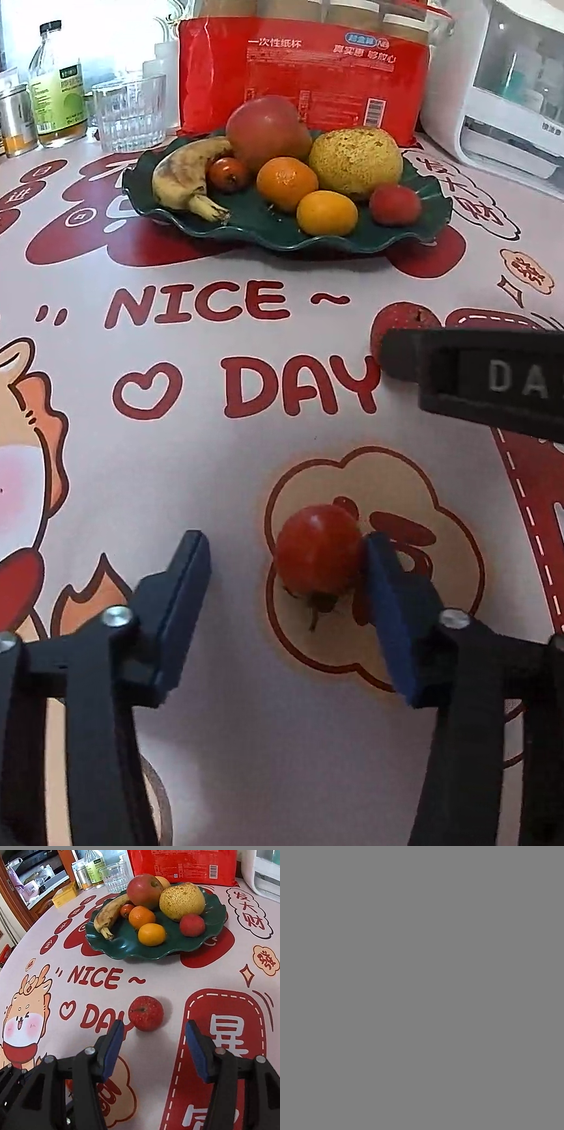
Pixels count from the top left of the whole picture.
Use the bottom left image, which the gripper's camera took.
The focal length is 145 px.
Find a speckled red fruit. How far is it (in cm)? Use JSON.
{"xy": [146, 1013], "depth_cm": 12.0}
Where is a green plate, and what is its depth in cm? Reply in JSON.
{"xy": [134, 949], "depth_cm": 18.0}
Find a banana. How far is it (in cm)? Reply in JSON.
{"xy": [108, 913], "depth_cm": 20.6}
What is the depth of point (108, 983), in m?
0.174
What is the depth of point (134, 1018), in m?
0.123
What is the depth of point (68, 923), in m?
0.295
